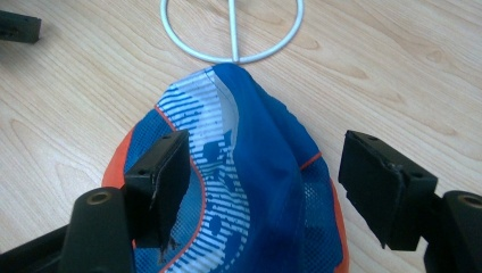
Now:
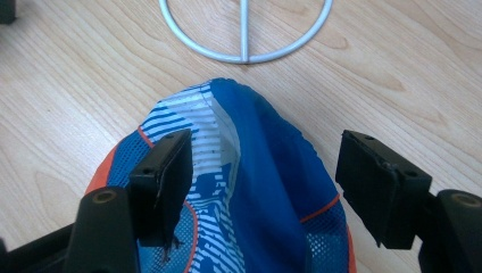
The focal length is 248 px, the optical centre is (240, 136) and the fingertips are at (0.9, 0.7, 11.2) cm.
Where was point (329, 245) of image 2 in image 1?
[316, 190]
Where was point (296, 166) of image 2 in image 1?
[283, 128]
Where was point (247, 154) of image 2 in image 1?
[245, 119]
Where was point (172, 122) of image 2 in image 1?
[182, 100]
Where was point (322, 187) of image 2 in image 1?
[307, 144]
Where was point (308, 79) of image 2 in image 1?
[289, 73]
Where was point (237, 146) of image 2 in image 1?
[235, 113]
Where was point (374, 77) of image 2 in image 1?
[343, 69]
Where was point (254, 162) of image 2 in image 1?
[251, 124]
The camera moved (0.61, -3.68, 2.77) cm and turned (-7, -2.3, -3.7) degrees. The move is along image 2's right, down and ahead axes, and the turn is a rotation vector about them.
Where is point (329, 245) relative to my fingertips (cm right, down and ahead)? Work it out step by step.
Same point in image 1: (316, 190)
Lens distortion: small
Corrected for the turn = (316, 190) rotated by (7, 2.3, 3.7) degrees = (323, 164)
Shift in y = 164 - 245 = -81 px
Pixels from centre = 164 - 136 = 28 px
Depth = (focal length * move down - pixels from centre * move ahead) / shift = (248 * (-3.68) - 28 * 2.77) / (-81) = (-912.64 - 77.56) / (-81) = -990.2 / (-81) = 12.2 cm
Right of the camera = (x - centre x) * depth / focal length = (329 - 240) * 12.2 / 248 = 4.4 cm
Down from the camera = (y - centre y) * depth / focal length = (245 - 136) * 12.2 / 248 = 5.4 cm
Offset = (right, down, depth) - fingertips = (4.4, 5.4, 12.2) - (0.9, 0.7, 11.2) = (3.5, 4.7, 1.0) cm
Is that point where the fingertips would close? no
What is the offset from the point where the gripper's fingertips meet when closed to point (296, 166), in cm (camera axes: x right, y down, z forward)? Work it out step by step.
Same point in image 1: (283, 128)
Lens distortion: small
Corrected for the turn = (283, 128) rotated by (7, 2.3, 3.7) degrees = (295, 100)
Shift in y = 100 - 166 = -66 px
Pixels from centre = 100 - 136 = -36 px
Depth = (focal length * move down - pixels from centre * move ahead) / shift = (248 * (-3.68) - (-36) * 2.77) / (-66) = (-912.64 - (-99.72)) / (-66) = -812.92 / (-66) = 12.3 cm
Right of the camera = (x - centre x) * depth / focal length = (296 - 240) * 12.3 / 248 = 2.8 cm
Down from the camera = (y - centre y) * depth / focal length = (166 - 136) * 12.3 / 248 = 1.5 cm
Offset = (right, down, depth) - fingertips = (2.8, 1.5, 12.3) - (0.9, 0.7, 11.2) = (1.9, 0.8, 1.1) cm
Is that point where the fingertips would close? maybe
